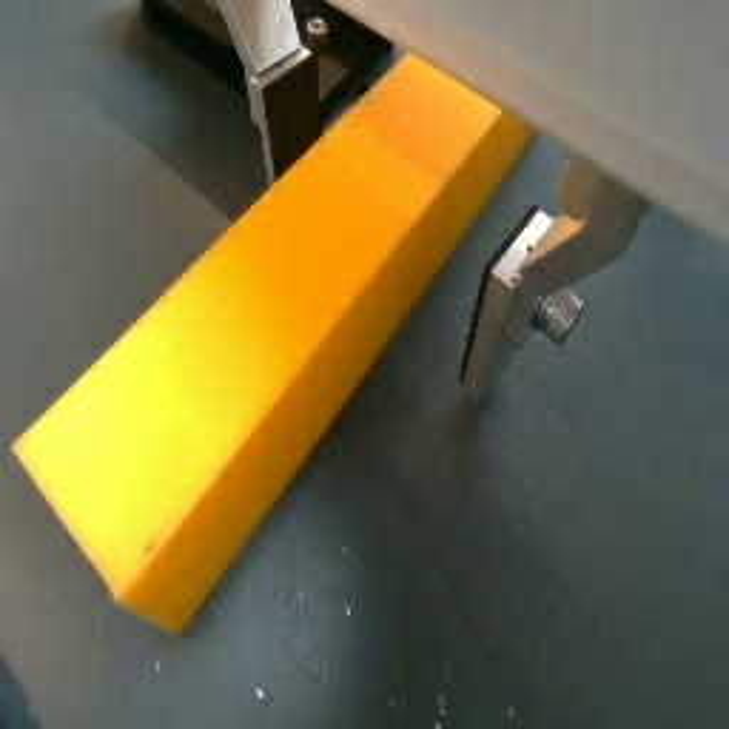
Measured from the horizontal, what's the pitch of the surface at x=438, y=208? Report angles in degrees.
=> roughly 89 degrees
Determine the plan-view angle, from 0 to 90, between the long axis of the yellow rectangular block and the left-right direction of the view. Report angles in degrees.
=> roughly 51 degrees
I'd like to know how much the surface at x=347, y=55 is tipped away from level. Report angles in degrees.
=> roughly 1 degree
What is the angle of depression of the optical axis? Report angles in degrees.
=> roughly 59 degrees
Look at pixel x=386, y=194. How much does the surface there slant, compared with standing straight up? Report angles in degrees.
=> roughly 90 degrees
